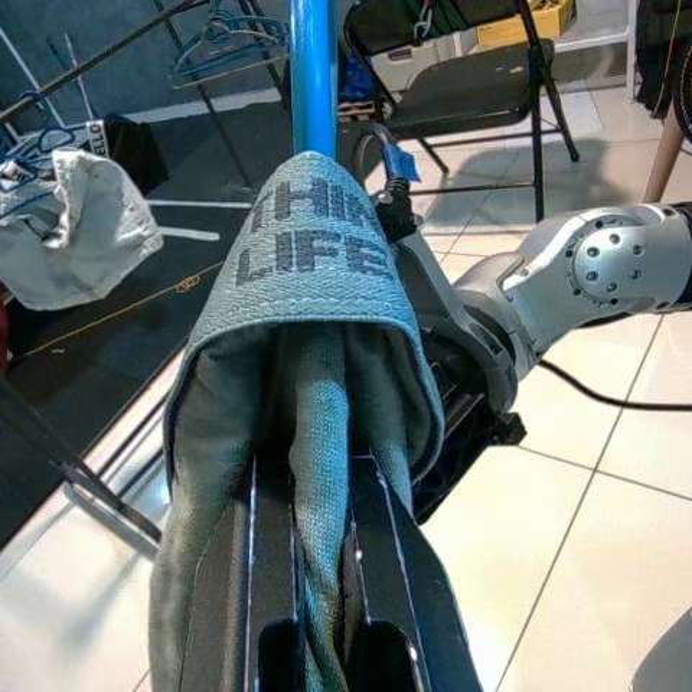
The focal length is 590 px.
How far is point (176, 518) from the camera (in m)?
0.101
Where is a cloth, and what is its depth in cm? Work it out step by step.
Location: (59, 238)
Opposite edges: (23, 185), (112, 287)
Apparent size = sqrt((112 - 23)^2 + (287 - 185)^2) = 135 px
True size: about 24.4 cm
Distance = focal length * true size / apparent size = 590 * 24.4 / 135 = 106.6 cm
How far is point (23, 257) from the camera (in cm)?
111.8
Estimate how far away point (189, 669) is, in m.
0.066
